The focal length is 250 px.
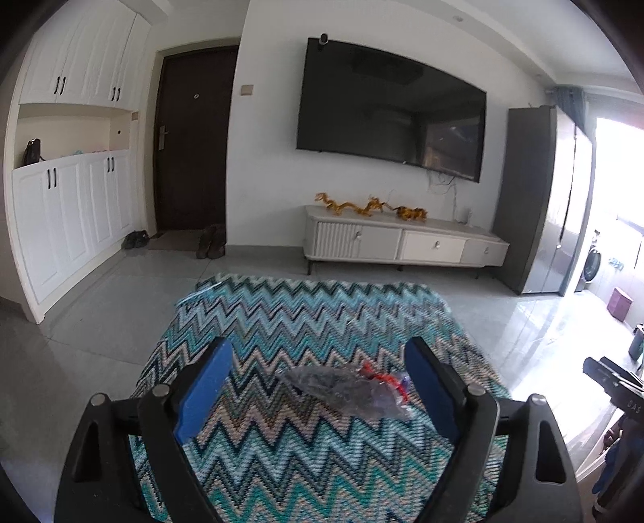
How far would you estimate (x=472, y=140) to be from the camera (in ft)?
5.088

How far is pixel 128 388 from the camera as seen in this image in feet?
2.199

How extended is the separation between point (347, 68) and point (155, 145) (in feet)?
6.457

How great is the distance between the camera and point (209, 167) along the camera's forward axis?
205.8 cm

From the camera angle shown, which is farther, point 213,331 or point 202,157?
point 202,157

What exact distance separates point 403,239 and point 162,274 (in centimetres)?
171.6

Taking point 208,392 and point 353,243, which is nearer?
point 208,392

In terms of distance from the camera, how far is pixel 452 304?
4.831ft

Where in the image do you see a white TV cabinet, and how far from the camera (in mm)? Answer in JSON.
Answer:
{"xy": [402, 241], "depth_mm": 1645}

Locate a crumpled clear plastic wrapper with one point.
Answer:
(346,388)

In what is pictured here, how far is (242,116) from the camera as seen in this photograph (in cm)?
141.9

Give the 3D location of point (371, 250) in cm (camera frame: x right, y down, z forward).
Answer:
(36.1, -14.3, 164.4)

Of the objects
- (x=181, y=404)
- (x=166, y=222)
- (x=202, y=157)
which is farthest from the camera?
(x=166, y=222)

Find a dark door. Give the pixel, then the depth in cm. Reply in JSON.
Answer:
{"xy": [193, 136], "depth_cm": 191.6}

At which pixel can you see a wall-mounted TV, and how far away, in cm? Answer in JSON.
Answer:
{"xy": [391, 112], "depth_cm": 143.7}

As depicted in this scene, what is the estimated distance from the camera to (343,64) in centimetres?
124.9

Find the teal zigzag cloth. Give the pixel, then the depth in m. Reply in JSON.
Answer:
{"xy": [282, 322], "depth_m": 0.453}

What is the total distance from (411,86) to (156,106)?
2.385 metres

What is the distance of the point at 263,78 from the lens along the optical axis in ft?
4.279

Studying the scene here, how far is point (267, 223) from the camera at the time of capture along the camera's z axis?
1.767 m

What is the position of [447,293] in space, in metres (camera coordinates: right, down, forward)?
(0.937, 0.156, 1.619)

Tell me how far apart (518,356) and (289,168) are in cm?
188.8
